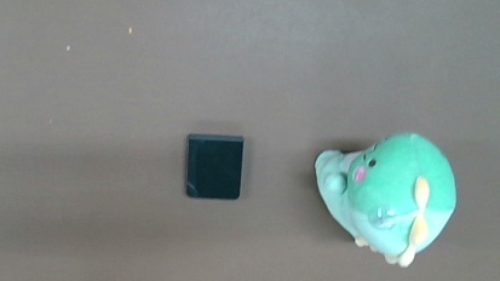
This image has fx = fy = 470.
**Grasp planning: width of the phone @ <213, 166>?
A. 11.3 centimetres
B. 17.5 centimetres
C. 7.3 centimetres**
C.

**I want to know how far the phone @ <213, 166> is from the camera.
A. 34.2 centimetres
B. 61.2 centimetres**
B.

